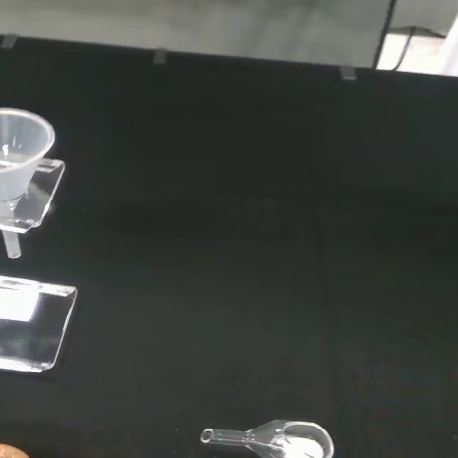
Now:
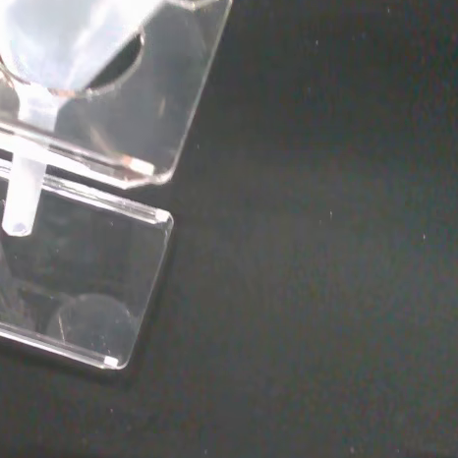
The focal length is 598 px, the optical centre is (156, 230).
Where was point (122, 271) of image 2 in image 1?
[48, 321]
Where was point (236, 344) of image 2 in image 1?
[116, 353]
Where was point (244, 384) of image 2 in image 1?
[120, 374]
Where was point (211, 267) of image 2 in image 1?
[102, 314]
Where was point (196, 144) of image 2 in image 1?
[93, 249]
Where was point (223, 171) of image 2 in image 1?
[109, 262]
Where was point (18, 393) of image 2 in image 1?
out of view
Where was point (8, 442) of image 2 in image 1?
out of view
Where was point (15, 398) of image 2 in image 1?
out of view
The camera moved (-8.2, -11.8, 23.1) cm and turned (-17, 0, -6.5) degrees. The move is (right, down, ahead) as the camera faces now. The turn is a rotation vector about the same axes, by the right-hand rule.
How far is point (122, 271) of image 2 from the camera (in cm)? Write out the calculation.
Match in image 1: (48, 321)
Lens distortion: small
With the camera's turn undone = (48, 321) rotated by (17, 0, 6.5) degrees = (48, 130)
Parallax in y = 130 - 271 = -141 px
Pixels from centre = 130 - 230 = -100 px
Depth = (focal length × move down - pixels from centre × move ahead) / parallax = (598 × (-11.8) - (-100) × 23.1) / (-141) = (-7056.4 - (-2310)) / (-141) = -4746.4 / (-141) = 33.7 cm
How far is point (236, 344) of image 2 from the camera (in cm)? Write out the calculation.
Match in image 1: (116, 353)
Lens distortion: small
With the camera's turn undone = (116, 353) rotated by (17, 0, 6.5) degrees = (113, 169)
Parallax in y = 169 - 344 = -175 px
Pixels from centre = 169 - 230 = -61 px
Depth = (focal length × move down - pixels from centre × move ahead) / parallax = (598 × (-11.8) - (-61) × 23.1) / (-175) = (-7056.4 - (-1409.1)) / (-175) = -5647.3 / (-175) = 32.3 cm
